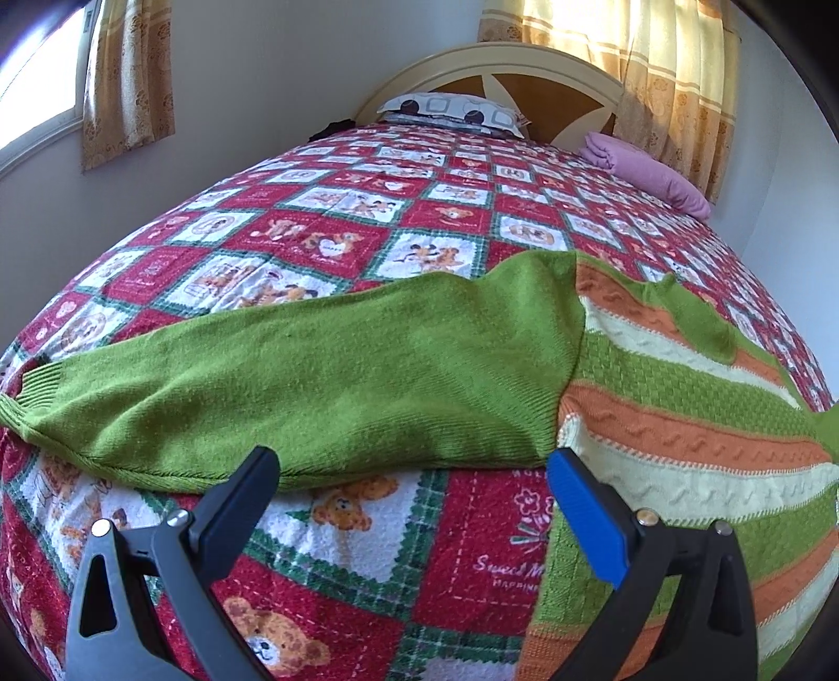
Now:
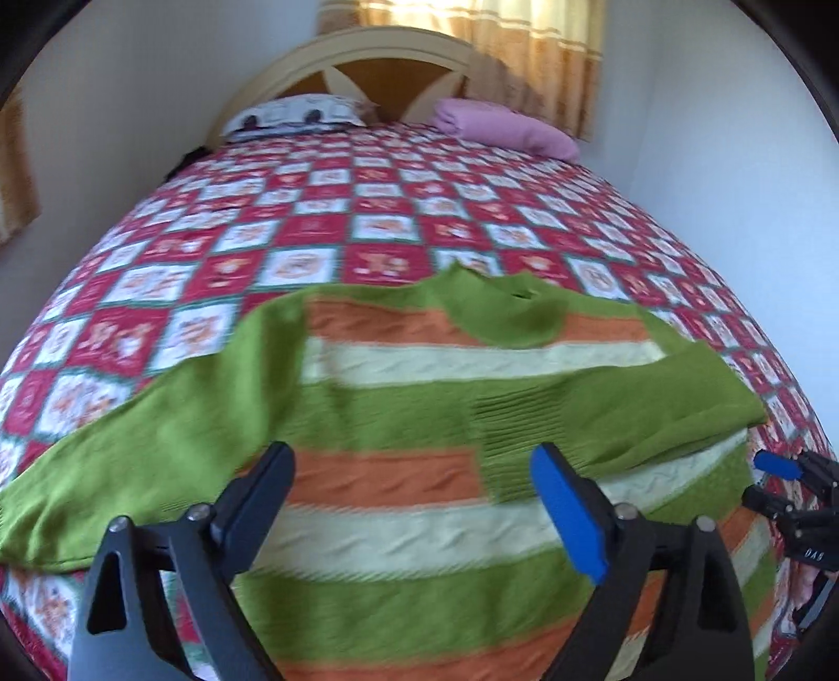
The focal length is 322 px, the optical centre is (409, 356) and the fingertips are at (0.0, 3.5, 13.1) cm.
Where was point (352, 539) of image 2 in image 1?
[649, 484]
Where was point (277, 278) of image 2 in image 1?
[515, 236]
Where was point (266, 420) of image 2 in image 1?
[567, 353]
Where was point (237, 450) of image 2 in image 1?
[540, 374]
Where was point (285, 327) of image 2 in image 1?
[557, 278]
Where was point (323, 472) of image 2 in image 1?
[620, 415]
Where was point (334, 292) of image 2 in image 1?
[595, 263]
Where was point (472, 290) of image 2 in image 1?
[688, 302]
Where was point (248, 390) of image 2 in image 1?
[535, 320]
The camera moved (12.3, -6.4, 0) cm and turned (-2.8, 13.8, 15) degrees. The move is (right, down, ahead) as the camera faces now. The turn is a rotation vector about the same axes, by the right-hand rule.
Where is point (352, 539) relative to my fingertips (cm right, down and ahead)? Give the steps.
In image 1: (649, 484)
Lens distortion: too large to triangulate
Depth by eye ≈ 13.9 cm
Right of the camera ≈ -2.8 cm
Down from the camera ≈ 9.1 cm
From the fingertips = (right, down, depth) − fingertips = (-2.8, 9.1, 13.9) − (0.0, 3.5, 13.1) = (-2.8, 5.6, 0.8) cm
Between the fingers? no
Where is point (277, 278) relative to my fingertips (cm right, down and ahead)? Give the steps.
In image 1: (515, 236)
Lens distortion: too large to triangulate
Depth by eye ≈ 28.1 cm
Right of the camera ≈ -12.5 cm
Down from the camera ≈ -7.4 cm
From the fingertips = (right, down, depth) − fingertips = (-12.5, -7.4, 28.1) − (0.0, 3.5, 13.1) = (-12.5, -10.9, 15.0) cm
Between the fingers? no
